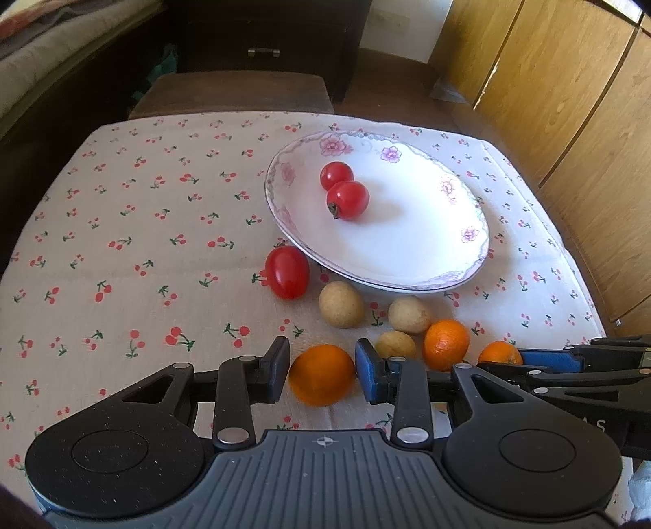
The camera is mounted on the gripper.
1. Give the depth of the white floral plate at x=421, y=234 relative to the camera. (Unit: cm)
25 cm.
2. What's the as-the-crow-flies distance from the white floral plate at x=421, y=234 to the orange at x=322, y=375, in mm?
163 mm.
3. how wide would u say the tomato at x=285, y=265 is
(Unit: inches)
1 in.
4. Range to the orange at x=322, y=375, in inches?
5 in.
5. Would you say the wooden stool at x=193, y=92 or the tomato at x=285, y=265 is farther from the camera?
The wooden stool.
